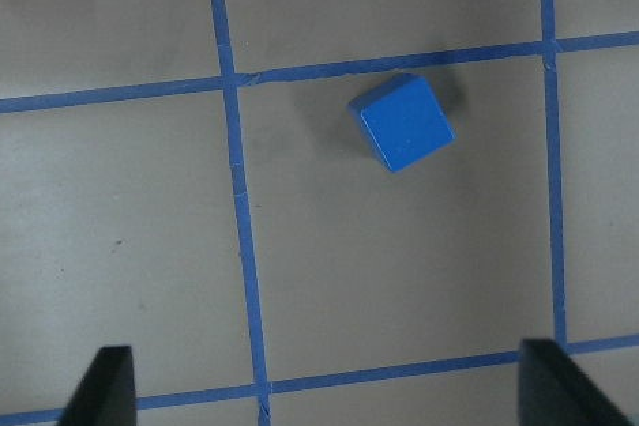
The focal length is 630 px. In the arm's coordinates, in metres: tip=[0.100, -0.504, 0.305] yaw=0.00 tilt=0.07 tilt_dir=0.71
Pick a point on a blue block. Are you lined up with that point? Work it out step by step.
Blue block: pixel (401, 120)
Going straight down, the gripper lands at: (270, 179)
Offset right in the picture ≈ 0.085 m
Offset up in the picture ≈ 0.044 m
Picture right, in the arm's axes = (cos(yaw), sin(yaw)) = (cos(0.00), sin(0.00)) = (1.000, 0.000)
Picture up, in the arm's axes = (-sin(yaw), cos(yaw)) = (0.000, 1.000)
Move = offset right * picture right + offset up * picture up = 0.085 * (1.000, 0.000) + 0.044 * (0.000, 1.000) = (0.085, 0.044) m
New position = tip + move = (0.100, -0.504) + (0.085, 0.044) = (0.185, -0.460) m
Length of the move = sqrt(0.085^2 + 0.044^2) = 0.096 m
Lined up (within 0.02 m)? 0.096 >= 0.02, so no
